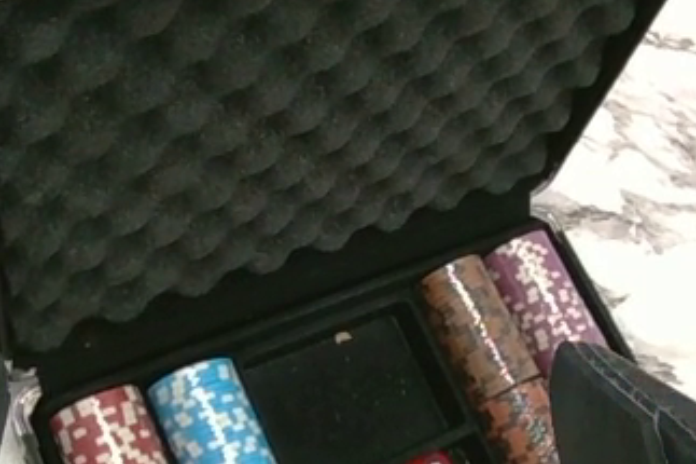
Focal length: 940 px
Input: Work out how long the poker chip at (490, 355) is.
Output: around 6.6 cm
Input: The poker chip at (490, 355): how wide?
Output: around 3.7 cm
